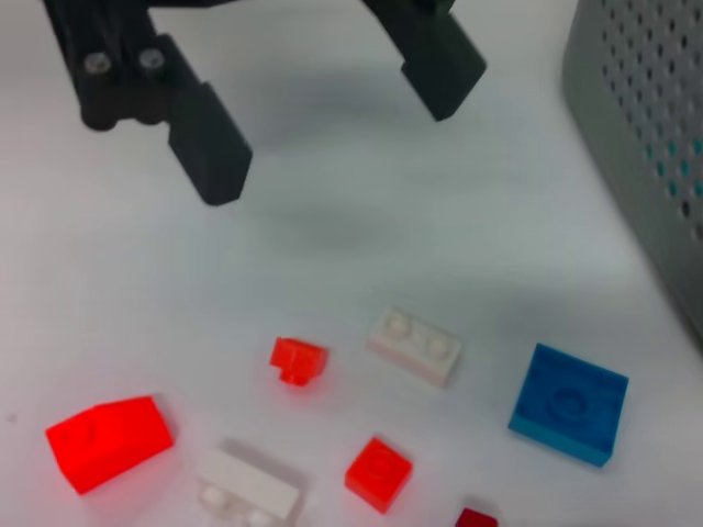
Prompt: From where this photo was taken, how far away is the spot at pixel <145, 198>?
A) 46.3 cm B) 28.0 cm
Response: B

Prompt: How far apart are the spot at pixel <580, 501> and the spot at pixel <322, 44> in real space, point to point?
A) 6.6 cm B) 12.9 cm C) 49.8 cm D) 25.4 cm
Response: D

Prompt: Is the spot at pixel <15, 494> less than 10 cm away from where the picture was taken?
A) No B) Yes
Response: A

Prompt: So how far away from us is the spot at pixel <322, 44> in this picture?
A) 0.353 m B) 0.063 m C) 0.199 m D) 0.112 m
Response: A

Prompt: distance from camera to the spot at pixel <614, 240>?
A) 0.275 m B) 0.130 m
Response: A

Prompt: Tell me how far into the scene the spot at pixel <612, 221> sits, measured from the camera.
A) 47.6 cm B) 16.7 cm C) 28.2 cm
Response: C

